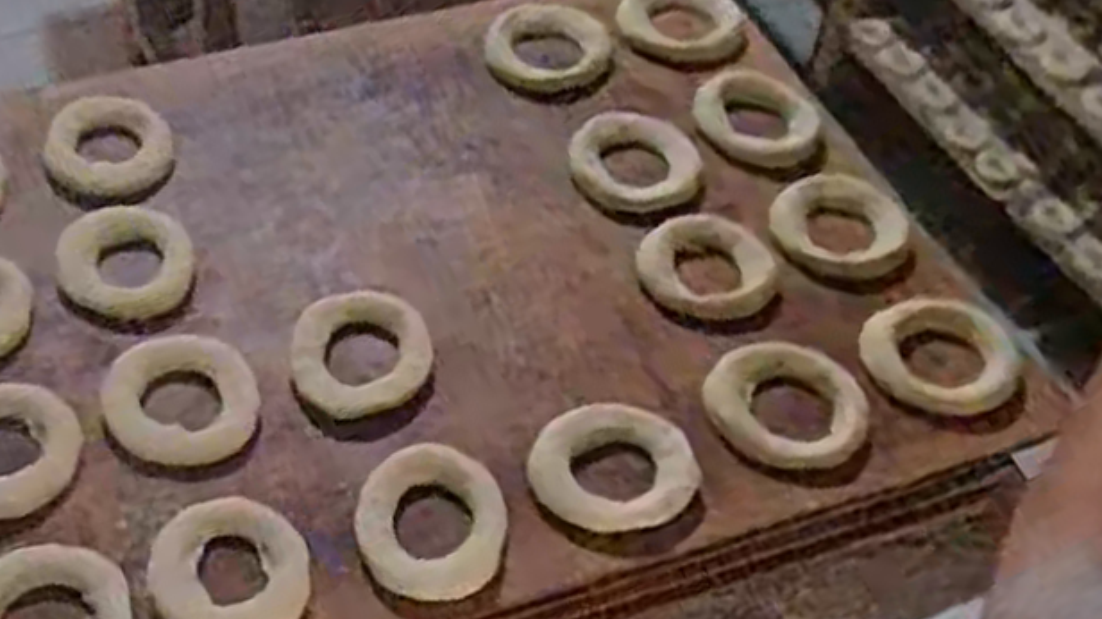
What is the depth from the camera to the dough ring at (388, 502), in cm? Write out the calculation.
Edge pixels: (430, 442), (429, 603)
Physical size across the line of sight ≈ 7.7 cm
Size in pixels = √((430 - 429)² + (603 - 442)²) = 161 px
Focal length ≈ 1270 px
Depth = focal length × physical size / size in pixels = 1270 × 7.7 / 161 = 60.7 cm
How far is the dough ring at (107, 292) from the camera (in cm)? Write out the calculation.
Edge pixels: (55, 261), (196, 261)
Physical size across the line of sight ≈ 7.8 cm
Size in pixels = 196 - 55 = 141 px
Depth = focal length × physical size / size in pixels = 1270 × 7.8 / 141 = 70.3 cm
